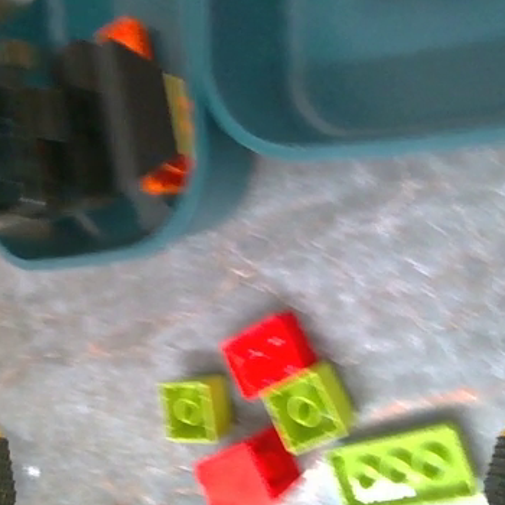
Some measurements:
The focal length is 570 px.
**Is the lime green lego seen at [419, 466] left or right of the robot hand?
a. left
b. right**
b

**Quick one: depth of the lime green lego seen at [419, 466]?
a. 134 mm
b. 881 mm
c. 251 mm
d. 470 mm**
c

